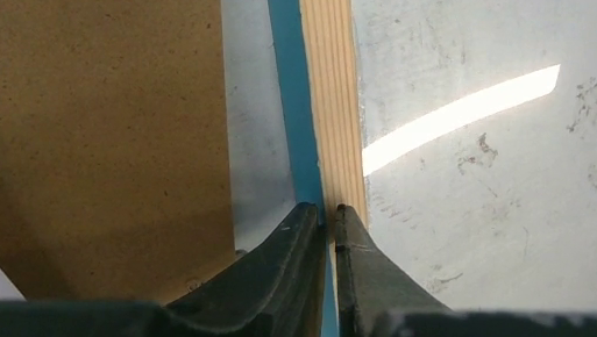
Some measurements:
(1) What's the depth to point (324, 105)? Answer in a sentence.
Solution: The camera sees point (324, 105) at a depth of 15.0cm.
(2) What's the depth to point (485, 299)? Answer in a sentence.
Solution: The camera sees point (485, 299) at a depth of 23.2cm.
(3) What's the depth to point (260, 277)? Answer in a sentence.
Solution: The camera sees point (260, 277) at a depth of 9.1cm.
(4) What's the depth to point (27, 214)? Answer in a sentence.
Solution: The camera sees point (27, 214) at a depth of 12.8cm.
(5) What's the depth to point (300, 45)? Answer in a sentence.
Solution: The camera sees point (300, 45) at a depth of 14.2cm.
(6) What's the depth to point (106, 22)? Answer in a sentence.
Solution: The camera sees point (106, 22) at a depth of 12.1cm.
